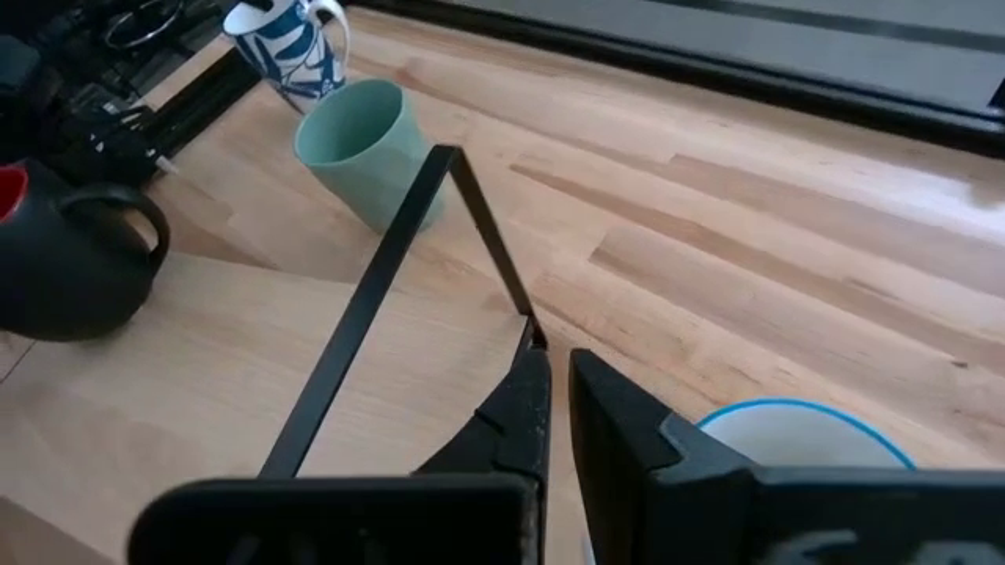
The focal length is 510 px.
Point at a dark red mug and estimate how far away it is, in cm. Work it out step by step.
Pixel: (79, 259)
Edges: (84, 187), (84, 338)
Span in the image = 338 − 187 = 151 px
Actual span ≈ 10.8 cm
Depth = focal length × actual span ÷ span in the image = 510 × 10.8 ÷ 151 = 36.5 cm
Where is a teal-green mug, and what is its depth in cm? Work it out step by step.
Pixel: (379, 159)
Edges: (329, 190), (407, 104)
Span in the image = √((407 − 329)² + (190 − 104)²) = 116 px
Actual span ≈ 8.2 cm
Depth = focal length × actual span ÷ span in the image = 510 × 8.2 ÷ 116 = 36.1 cm
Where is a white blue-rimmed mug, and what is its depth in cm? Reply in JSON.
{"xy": [277, 36], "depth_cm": 47.3}
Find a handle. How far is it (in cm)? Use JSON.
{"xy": [99, 193], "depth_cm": 34.5}
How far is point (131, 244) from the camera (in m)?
0.376
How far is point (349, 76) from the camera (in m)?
0.580
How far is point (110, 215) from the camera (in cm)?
36.8
